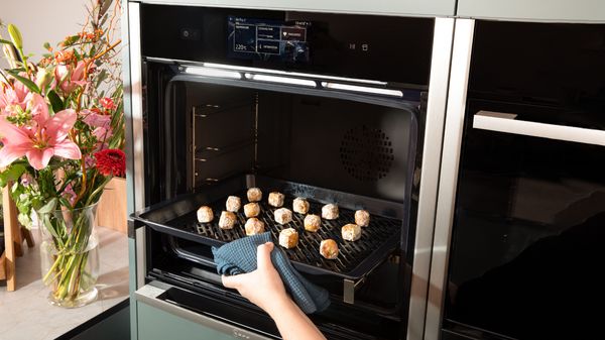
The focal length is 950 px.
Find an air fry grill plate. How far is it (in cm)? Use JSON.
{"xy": [308, 240], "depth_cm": 169.3}
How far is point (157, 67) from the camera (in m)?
1.696
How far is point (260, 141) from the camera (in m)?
1.927
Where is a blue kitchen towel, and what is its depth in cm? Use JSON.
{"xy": [289, 275], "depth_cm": 143.4}
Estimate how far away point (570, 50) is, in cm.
131.5
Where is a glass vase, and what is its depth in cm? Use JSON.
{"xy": [70, 255], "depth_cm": 191.3}
